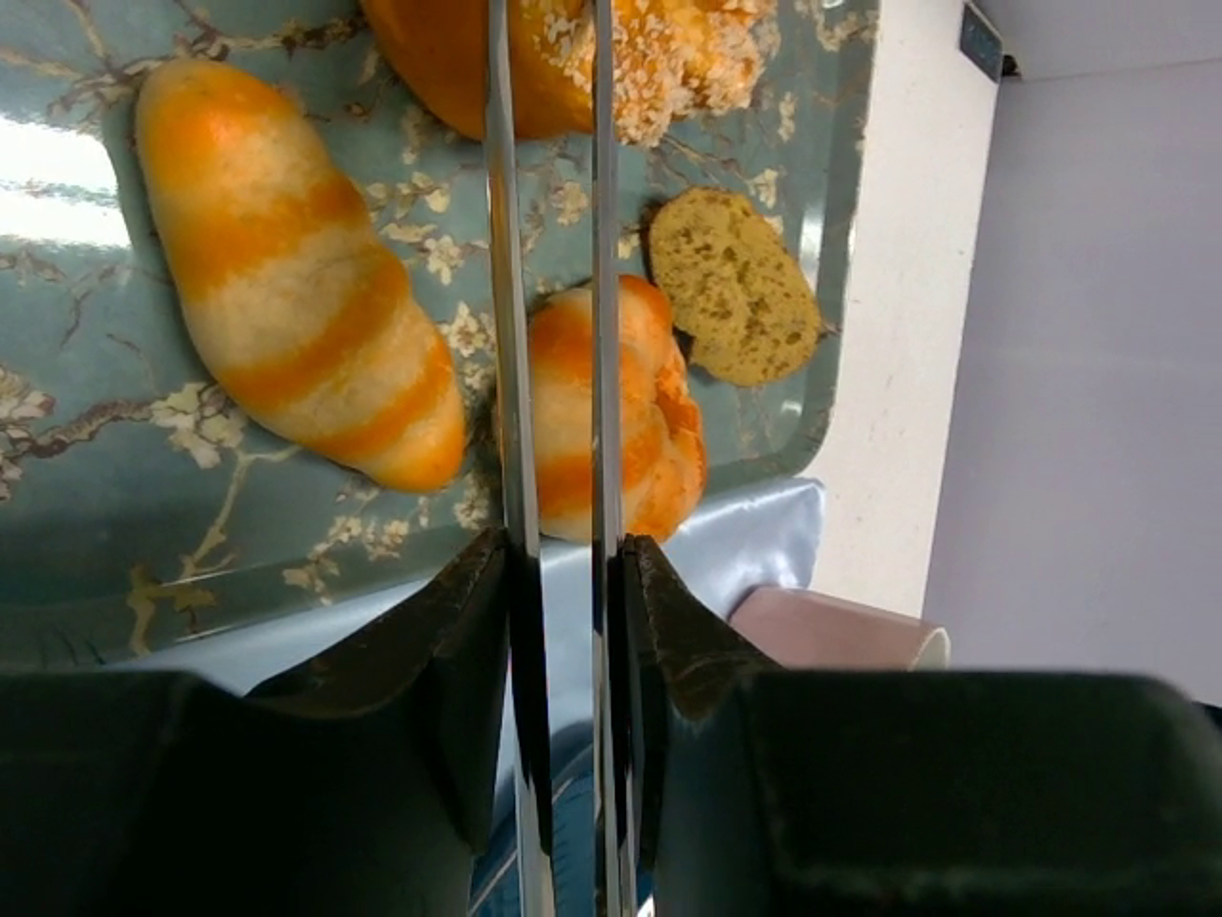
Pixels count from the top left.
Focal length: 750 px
**Question:** Scanning the image like a line of English text, which would you come to first, the striped croissant or the pale golden bun?
**Answer:** the striped croissant

**Question:** If you listed the objects in the order a Hebrew reader scans a line, which comes last, the striped croissant or the pale golden bun?
**Answer:** the striped croissant

